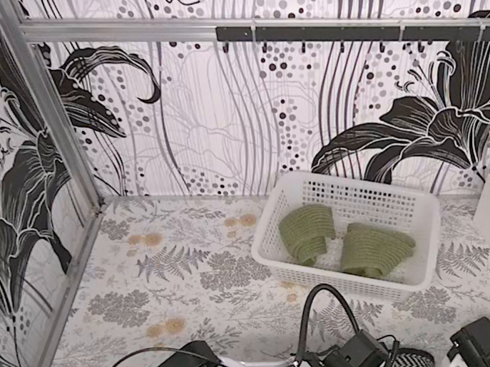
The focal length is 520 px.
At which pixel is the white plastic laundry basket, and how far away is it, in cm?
(386, 235), 105.3 cm
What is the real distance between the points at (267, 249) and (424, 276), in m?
0.315
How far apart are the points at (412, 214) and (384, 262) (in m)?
0.164
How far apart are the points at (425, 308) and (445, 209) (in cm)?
28.5
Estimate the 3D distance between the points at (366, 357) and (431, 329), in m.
0.312
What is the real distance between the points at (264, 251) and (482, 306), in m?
0.451
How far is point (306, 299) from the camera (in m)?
0.763
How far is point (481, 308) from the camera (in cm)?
104.4
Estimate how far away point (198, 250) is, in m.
1.136
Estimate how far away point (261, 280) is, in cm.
108.9
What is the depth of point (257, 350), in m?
0.987
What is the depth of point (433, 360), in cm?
91.8
